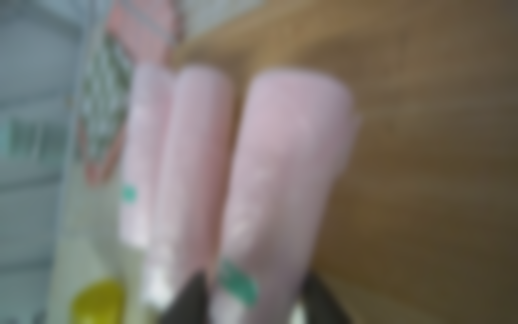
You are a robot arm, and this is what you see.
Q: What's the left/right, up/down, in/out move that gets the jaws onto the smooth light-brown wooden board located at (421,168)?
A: 76 mm right, 52 mm up, 13 mm forward
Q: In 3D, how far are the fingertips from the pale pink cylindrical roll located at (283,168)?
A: 56 mm
